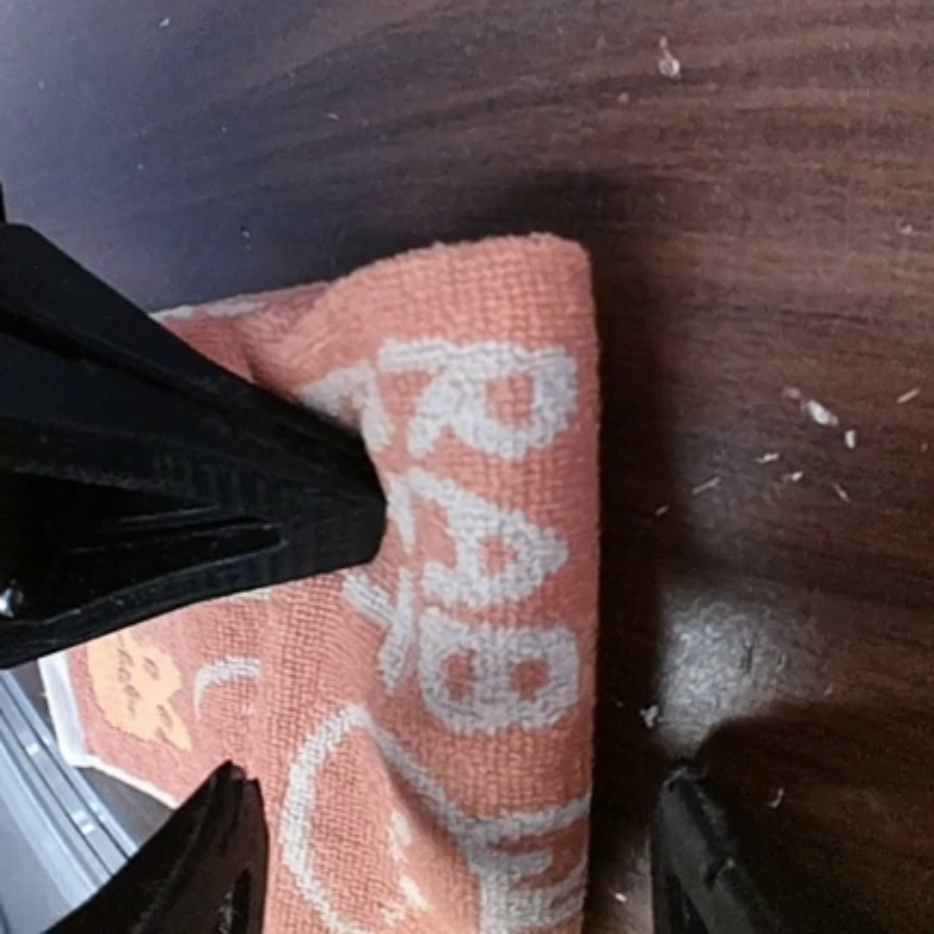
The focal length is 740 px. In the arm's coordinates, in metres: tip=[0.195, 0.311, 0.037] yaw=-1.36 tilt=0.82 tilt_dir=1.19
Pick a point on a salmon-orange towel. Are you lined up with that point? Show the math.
Salmon-orange towel: pixel (405, 697)
Spot straight below the gripper: (455, 803)
Offset right in the image ≈ -0.009 m
Offset up in the image ≈ 0.015 m
Image right, in the arm's axes = (cos(yaw), sin(yaw)) = (cos(-1.36), sin(-1.36)) = (0.209, -0.978)
Image up, in the arm's axes = (-sin(yaw), cos(yaw)) = (0.978, 0.209)
Move = offset right × image right + offset up × image up = -0.009 × (0.209, -0.978) + 0.015 × (0.978, 0.209) = (0.013, 0.012) m
New position = tip + move = (0.195, 0.311) + (0.013, 0.012) = (0.208, 0.323) m
Length of the move = √(0.013² + 0.012²) = 0.018 m
Lined up (within 0.02 m)? 0.018 < 0.02, so yes
